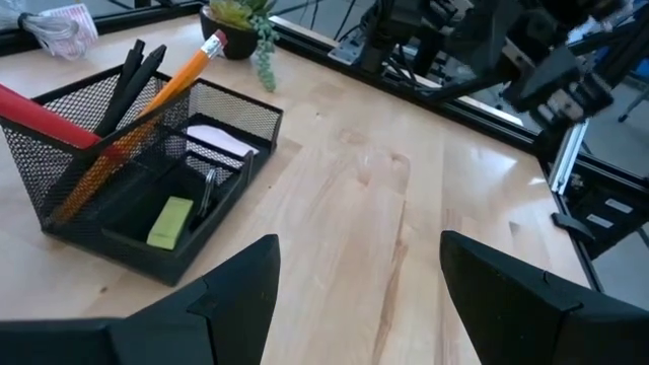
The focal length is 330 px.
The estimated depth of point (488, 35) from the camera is 25.0 centimeters.
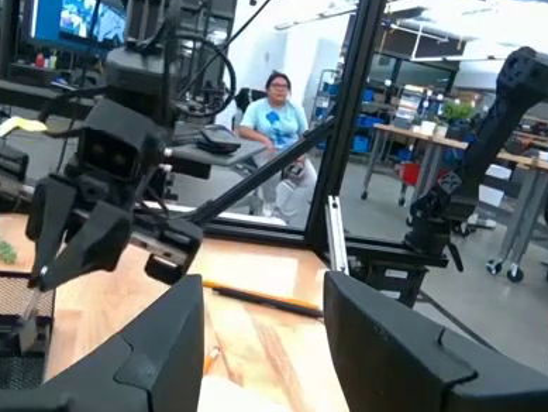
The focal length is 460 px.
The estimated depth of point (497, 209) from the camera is 388.8 centimeters.
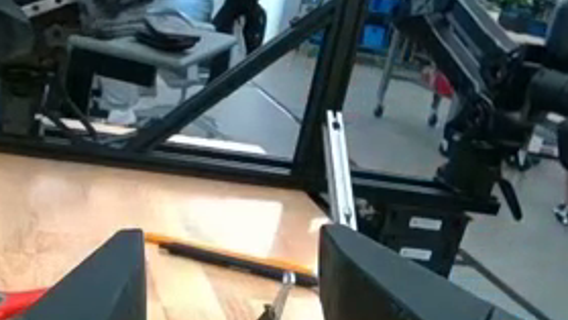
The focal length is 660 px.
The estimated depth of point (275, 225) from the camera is 69.9 centimeters.
